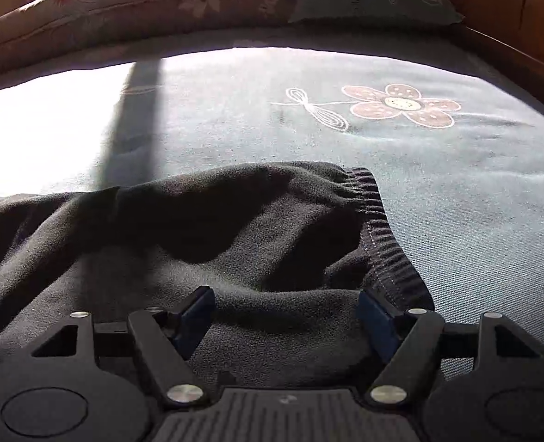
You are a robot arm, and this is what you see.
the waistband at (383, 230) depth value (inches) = 7.6
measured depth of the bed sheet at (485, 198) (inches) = 9.8
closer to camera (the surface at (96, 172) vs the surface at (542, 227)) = surface at (542, 227)
